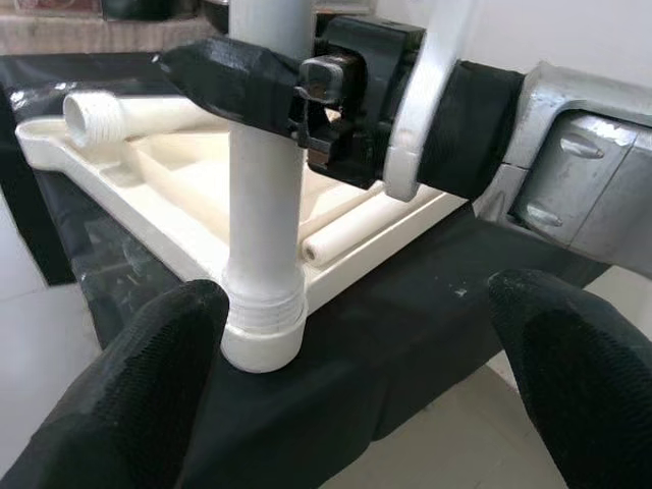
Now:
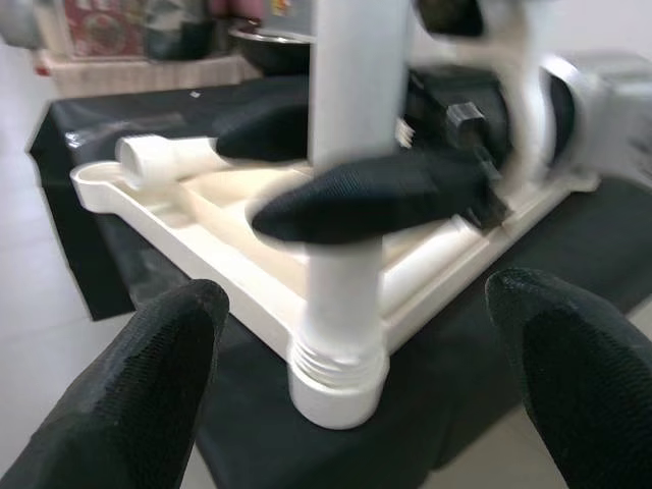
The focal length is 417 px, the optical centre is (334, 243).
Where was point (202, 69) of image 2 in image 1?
[165, 32]
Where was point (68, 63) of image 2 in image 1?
[12, 16]
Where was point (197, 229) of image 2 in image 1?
[144, 190]
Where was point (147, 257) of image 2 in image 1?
[93, 216]
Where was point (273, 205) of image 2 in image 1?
moved
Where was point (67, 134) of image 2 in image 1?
[13, 93]
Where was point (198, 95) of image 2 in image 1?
[157, 58]
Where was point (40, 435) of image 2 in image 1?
on the gripper
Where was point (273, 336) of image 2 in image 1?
hidden
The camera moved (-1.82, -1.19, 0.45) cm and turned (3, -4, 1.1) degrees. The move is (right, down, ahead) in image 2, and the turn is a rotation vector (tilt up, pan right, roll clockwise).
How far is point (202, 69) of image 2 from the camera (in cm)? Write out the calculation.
Match in image 1: (165, 32)
Lens distortion: small
Without the rotation = (165, 32) rotated by (-3, 4, -1.1) degrees = (198, 66)
Disparity in x = 198 - 202 = -4 px, too small to triangulate
Depth ~ 114.6 cm
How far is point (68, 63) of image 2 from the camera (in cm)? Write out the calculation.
Match in image 1: (12, 16)
Lens distortion: small
Without the rotation = (12, 16) rotated by (-3, 4, -1.1) degrees = (60, 59)
Disparity in x = 60 - 68 = -8 px, too small to triangulate
Depth ~ 101.5 cm
